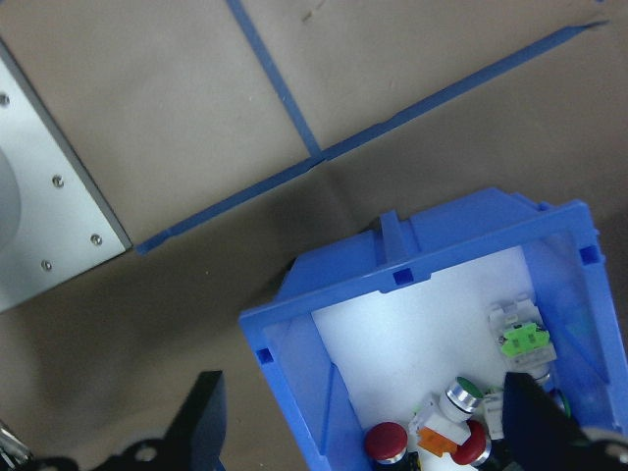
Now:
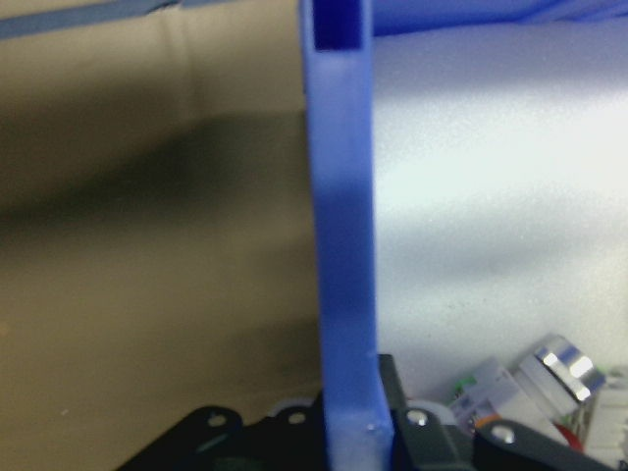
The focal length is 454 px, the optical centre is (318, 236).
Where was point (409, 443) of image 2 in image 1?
on the gripper
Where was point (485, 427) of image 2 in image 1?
on the gripper
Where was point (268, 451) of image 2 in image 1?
on the gripper
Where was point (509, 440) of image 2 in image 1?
on the gripper
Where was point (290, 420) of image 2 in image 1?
on the gripper
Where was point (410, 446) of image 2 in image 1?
on the gripper
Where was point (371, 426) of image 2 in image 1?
out of view
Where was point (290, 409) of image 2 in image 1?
on the gripper
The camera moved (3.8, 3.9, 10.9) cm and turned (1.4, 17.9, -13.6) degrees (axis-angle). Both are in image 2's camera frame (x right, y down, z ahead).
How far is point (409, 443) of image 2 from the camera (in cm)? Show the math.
Match in image 1: it moves with the camera, so can't triangulate
Depth ≈ 10.0 cm
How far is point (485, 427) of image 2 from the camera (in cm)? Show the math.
Match in image 1: it moves with the camera, so can't triangulate
Depth ≈ 10.7 cm
